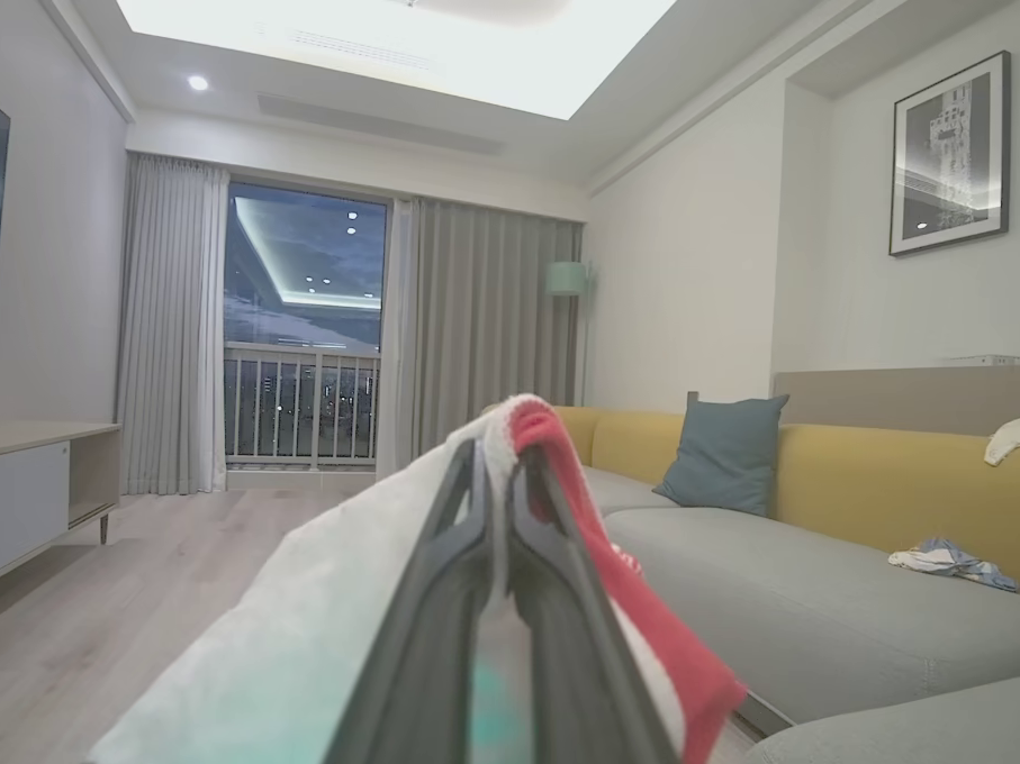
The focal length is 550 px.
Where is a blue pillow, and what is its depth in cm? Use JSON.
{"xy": [721, 473], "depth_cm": 191.8}
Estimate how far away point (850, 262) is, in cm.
228.8
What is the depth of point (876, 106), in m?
2.218
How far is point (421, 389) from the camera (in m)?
3.691
